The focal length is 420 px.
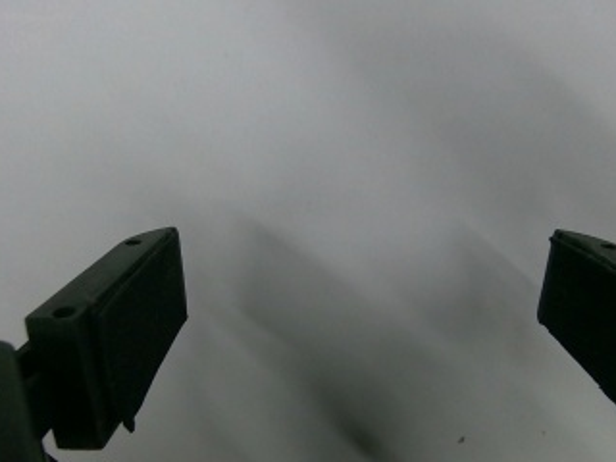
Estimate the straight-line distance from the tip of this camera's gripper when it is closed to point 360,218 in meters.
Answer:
0.010

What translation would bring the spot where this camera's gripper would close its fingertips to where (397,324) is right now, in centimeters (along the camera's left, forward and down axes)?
(-1.2, 0.5, 2.0)

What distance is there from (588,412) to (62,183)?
6.38 inches

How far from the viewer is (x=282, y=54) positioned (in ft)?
0.365

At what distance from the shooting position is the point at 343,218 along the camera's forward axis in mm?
115

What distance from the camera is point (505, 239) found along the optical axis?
0.112m

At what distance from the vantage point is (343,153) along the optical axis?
11.3 cm

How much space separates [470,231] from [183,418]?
0.323 feet

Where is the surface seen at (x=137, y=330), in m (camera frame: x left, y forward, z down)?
(0.029, 0.073, 0.017)

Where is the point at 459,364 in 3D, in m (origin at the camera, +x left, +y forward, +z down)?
(-0.043, 0.116, 0.038)

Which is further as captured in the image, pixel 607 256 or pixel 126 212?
pixel 126 212

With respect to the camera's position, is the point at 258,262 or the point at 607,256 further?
the point at 258,262

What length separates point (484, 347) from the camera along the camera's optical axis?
11.5 centimetres

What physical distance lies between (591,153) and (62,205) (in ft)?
0.479

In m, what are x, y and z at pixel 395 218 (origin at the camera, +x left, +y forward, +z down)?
(-0.024, 0.114, -0.003)

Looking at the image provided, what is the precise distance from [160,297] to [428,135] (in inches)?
3.03

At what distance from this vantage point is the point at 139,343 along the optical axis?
74 millimetres

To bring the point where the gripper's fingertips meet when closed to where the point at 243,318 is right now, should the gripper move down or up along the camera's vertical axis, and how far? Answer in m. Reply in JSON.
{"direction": "down", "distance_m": 0.018}

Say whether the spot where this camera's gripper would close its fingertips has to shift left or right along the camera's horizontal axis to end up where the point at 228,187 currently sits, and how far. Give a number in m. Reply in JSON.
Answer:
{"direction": "left", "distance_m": 0.035}

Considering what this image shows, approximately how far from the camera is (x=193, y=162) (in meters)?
0.116

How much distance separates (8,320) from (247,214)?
0.254ft

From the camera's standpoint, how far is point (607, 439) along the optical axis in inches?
4.53

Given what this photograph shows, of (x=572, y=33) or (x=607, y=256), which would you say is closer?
(x=607, y=256)

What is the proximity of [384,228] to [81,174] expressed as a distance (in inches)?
3.37

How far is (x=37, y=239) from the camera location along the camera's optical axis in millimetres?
122
